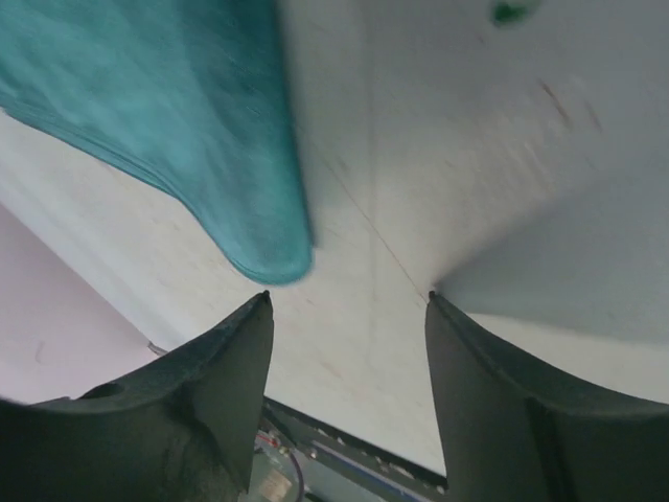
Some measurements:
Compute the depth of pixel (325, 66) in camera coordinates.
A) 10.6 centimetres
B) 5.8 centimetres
A) 10.6 centimetres

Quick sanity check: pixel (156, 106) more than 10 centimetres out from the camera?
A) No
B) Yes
B) Yes

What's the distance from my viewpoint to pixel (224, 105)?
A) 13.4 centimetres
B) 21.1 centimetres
A) 13.4 centimetres

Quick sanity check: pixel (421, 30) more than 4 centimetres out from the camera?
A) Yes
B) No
A) Yes

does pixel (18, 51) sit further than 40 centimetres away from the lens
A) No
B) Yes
A) No

